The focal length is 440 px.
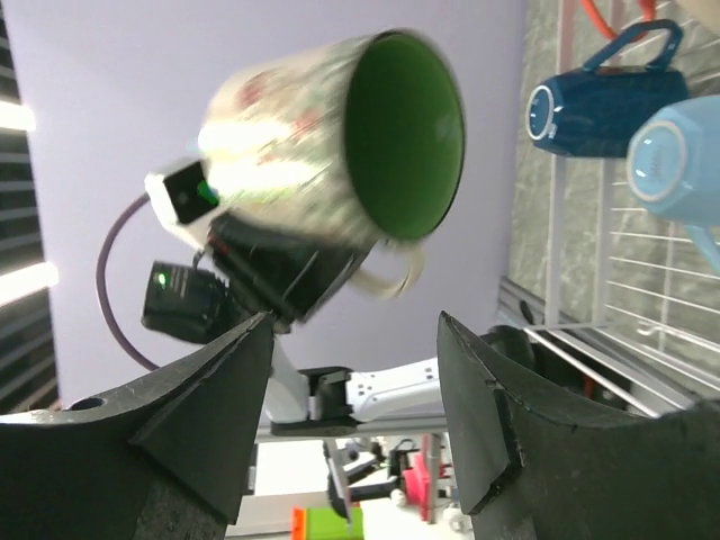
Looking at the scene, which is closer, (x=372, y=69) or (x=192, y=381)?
(x=192, y=381)

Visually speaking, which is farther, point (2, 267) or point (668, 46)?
point (2, 267)

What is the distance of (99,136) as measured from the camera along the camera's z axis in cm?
75.1

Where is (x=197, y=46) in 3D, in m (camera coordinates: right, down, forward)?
(-0.288, -0.371, 0.734)

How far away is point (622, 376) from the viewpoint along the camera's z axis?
514mm

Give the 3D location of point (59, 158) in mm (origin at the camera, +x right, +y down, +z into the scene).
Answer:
(-534, -189, 752)

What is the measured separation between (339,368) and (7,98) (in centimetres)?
278.1

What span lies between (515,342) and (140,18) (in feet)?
2.53

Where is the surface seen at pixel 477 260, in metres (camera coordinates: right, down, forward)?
(0.210, -0.014, 0.857)

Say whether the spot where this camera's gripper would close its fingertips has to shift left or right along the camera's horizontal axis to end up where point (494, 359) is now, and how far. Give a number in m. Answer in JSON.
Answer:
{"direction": "right", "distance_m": 0.034}

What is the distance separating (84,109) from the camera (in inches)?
29.10

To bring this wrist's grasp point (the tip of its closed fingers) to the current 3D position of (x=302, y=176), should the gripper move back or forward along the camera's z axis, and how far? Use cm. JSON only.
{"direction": "forward", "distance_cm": 4.2}

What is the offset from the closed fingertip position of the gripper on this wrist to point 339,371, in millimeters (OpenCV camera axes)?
(-39, 135, 505)

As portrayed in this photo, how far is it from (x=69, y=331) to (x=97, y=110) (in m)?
0.40

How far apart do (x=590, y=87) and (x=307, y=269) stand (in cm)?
27.9

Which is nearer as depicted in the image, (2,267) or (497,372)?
(497,372)

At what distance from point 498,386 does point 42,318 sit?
3244 mm

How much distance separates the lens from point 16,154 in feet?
7.88

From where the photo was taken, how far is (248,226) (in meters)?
0.32

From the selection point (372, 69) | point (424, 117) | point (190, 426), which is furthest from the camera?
point (424, 117)

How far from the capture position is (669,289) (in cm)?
45.0

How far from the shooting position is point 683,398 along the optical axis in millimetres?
435

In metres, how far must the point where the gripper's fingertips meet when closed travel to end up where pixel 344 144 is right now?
0.07

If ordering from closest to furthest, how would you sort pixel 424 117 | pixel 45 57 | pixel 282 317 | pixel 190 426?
pixel 190 426
pixel 424 117
pixel 282 317
pixel 45 57

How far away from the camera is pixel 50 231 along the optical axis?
2.550 ft

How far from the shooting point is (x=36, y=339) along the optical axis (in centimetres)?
257.9

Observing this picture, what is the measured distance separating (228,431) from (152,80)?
80.0cm
